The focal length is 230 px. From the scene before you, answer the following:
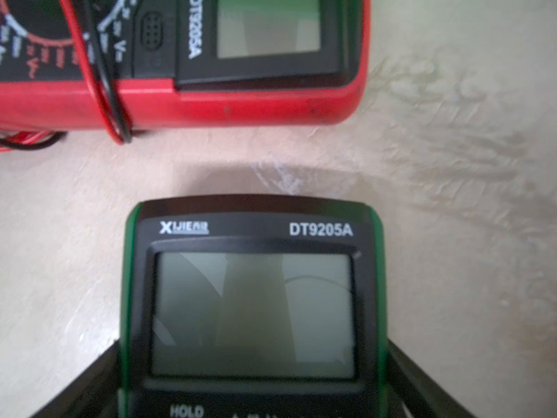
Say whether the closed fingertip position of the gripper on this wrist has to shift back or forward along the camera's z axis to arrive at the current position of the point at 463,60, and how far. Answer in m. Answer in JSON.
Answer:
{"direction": "forward", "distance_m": 0.019}

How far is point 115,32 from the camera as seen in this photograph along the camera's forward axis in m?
0.073

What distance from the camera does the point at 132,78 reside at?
74mm

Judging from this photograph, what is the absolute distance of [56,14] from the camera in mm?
72

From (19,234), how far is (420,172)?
19.1cm

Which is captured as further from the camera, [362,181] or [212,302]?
[362,181]

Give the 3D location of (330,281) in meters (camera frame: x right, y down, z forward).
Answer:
(0.016, 0.021, 0.075)

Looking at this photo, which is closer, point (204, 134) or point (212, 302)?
point (212, 302)

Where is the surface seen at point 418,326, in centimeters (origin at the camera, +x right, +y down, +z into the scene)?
(5.8, 4.6, 10.6)

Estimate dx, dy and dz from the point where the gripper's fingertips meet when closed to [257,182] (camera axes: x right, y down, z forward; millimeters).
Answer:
(1, -61, 13)

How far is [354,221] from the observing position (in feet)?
0.252

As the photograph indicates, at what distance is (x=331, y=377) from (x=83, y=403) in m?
0.069

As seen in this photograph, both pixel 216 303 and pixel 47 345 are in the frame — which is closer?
pixel 216 303

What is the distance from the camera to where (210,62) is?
0.246 feet

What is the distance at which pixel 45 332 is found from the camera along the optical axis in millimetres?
100

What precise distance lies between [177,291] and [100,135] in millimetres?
88

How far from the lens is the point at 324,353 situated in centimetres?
7.2

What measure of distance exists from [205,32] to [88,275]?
11.0cm

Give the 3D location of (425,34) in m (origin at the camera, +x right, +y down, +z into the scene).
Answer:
(0.066, -0.074, 0.114)

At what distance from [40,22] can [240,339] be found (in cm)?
12.0

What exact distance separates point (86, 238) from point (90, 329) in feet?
0.130

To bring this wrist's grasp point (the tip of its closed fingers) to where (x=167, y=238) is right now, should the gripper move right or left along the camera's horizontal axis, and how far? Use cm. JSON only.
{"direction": "left", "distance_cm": 2.4}

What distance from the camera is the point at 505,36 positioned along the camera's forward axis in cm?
11.5

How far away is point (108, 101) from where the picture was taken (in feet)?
0.243

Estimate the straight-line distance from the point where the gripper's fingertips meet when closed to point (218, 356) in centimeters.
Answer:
2.8
